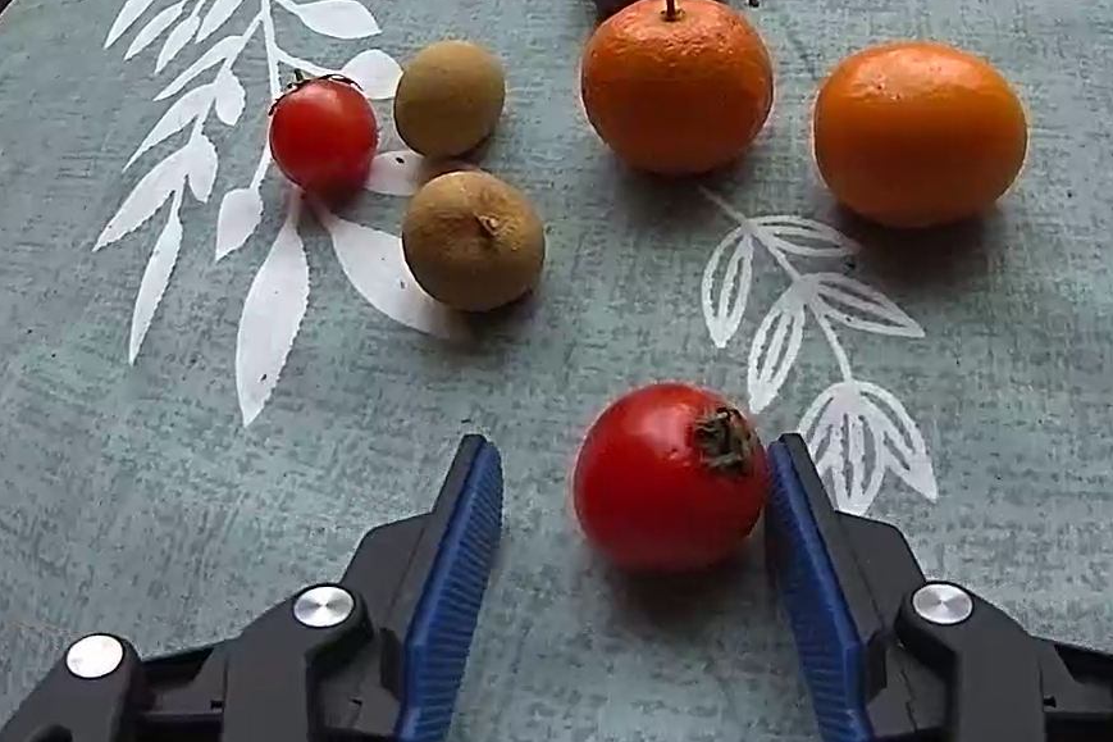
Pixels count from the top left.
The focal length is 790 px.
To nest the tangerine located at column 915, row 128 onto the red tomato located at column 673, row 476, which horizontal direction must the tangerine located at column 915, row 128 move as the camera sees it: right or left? left
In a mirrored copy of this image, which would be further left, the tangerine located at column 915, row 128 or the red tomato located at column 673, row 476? the tangerine
